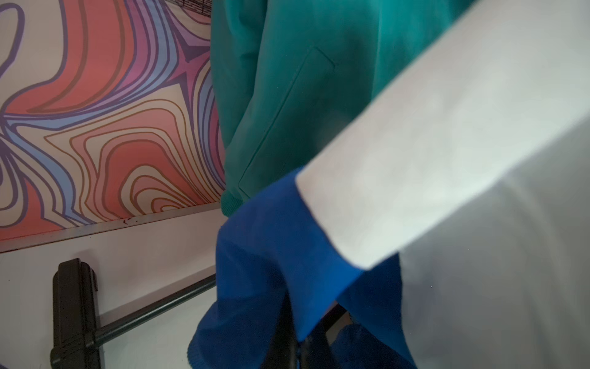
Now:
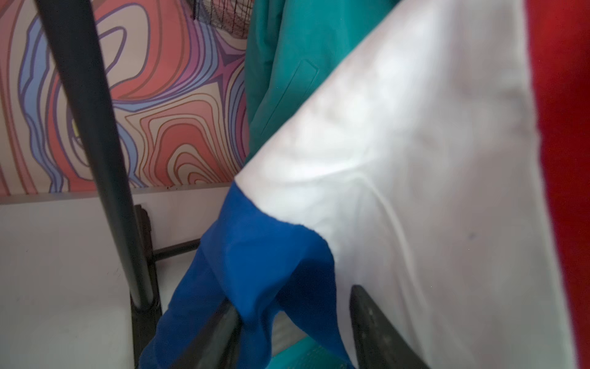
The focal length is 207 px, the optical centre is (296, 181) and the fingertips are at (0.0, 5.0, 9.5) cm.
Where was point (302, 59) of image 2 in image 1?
[311, 47]
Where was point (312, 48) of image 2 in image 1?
[330, 25]
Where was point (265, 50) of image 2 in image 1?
[243, 33]
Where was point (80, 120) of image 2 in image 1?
out of view
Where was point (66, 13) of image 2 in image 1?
out of view
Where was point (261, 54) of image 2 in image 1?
[235, 39]
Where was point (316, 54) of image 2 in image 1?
[335, 37]
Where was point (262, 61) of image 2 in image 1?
[238, 52]
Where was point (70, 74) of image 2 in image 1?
out of view
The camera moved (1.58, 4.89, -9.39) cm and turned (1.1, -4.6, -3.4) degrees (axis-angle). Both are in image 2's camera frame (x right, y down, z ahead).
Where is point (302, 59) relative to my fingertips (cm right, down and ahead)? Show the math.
Match in image 1: (311, 47)
Lens distortion: small
With the camera's turn undone = (311, 47) rotated by (-1.1, 4.6, 3.4) degrees = (335, 53)
Parallax in x = 335 - 302 = 33 px
Pixels from centre = 335 - 296 = 39 px
Depth = (focal length × move right - pixels from centre × move ahead) / parallax = (207 × 1.58 - 39 × (-9.39)) / 33 = (327.06 - (-366.21)) / 33 = 693.27 / 33 = 21.0 cm
Right of the camera ≈ 0.6 cm
Down from the camera ≈ -11.6 cm
Offset = (right, down, depth) - fingertips = (0.6, -11.6, 21.0) - (0.0, 5.0, 9.5) = (0.6, -16.6, 11.5) cm
Would the fingertips close on that exact spot? no
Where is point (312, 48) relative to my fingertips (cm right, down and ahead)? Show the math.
Match in image 1: (330, 25)
Lens distortion: small
With the camera's turn undone = (330, 25) rotated by (-1.1, 4.6, 3.4) degrees = (356, 31)
Parallax in x = 356 - 312 = 44 px
Pixels from centre = 356 - 296 = 60 px
Depth = (focal length × move right - pixels from centre × move ahead) / parallax = (207 × 1.58 - 60 × (-9.39)) / 44 = (327.06 - (-563.4)) / 44 = 890.46 / 44 = 20.2 cm
Right of the camera ≈ 1.6 cm
Down from the camera ≈ -12.2 cm
Offset = (right, down, depth) - fingertips = (1.6, -12.2, 20.2) - (0.0, 5.0, 9.5) = (1.6, -17.2, 10.7) cm
Would the fingertips close on that exact spot? no
